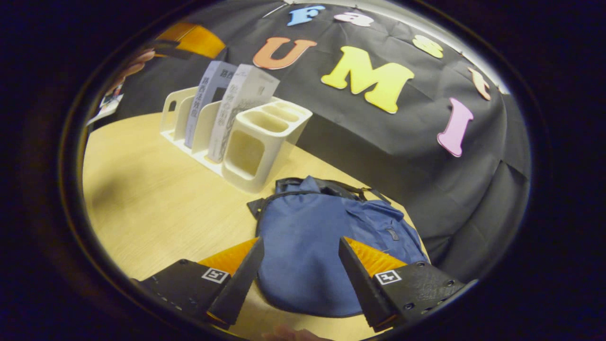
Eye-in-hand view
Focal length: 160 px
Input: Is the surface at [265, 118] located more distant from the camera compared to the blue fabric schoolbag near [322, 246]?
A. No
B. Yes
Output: B
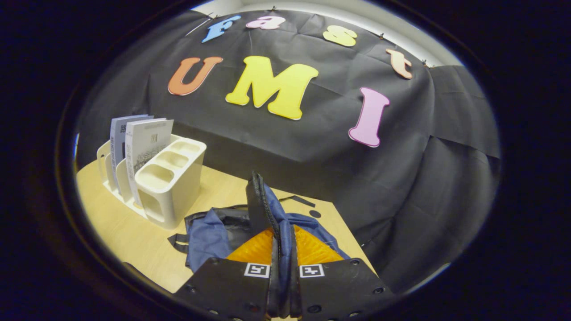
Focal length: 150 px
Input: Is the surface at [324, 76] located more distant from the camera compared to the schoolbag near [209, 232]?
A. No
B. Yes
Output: B
